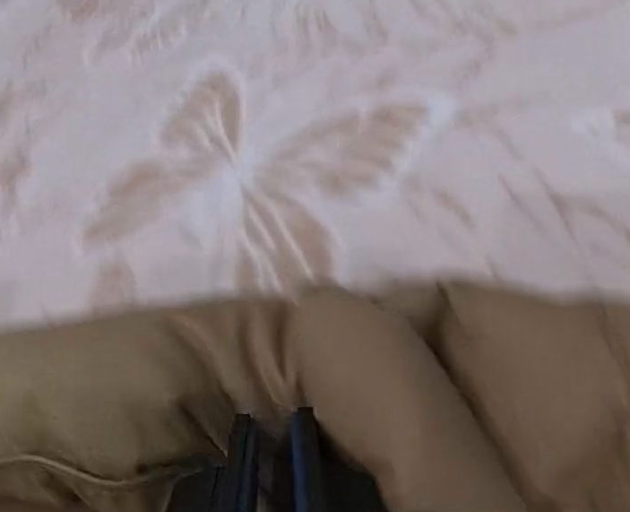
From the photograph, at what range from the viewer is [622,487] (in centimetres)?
9.2

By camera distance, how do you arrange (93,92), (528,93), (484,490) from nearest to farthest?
1. (484,490)
2. (528,93)
3. (93,92)

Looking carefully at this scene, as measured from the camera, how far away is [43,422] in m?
0.130

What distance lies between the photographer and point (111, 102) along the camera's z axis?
0.916 ft

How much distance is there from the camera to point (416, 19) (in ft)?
0.771

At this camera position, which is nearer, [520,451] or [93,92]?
[520,451]

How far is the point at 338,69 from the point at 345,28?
0.111ft

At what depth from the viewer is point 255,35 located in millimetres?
270

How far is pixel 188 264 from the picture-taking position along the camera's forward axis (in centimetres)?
18.7

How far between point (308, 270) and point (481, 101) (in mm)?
90

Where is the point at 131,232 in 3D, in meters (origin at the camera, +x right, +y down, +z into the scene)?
(-0.071, -0.010, 0.208)

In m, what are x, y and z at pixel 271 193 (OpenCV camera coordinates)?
(-0.015, -0.022, 0.195)

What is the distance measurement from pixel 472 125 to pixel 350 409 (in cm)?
12.1

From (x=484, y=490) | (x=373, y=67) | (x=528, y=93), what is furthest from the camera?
(x=373, y=67)

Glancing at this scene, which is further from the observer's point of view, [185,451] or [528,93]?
[528,93]

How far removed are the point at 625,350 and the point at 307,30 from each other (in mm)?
209

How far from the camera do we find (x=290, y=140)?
20.9cm

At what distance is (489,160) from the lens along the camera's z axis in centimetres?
17.3

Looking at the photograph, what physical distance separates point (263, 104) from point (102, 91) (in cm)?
12.1

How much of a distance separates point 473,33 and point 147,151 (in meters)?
0.152

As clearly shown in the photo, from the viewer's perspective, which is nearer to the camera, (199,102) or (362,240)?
(362,240)

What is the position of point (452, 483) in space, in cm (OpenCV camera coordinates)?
(2.4, 3.8, 8.6)

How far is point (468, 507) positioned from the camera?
0.082 meters
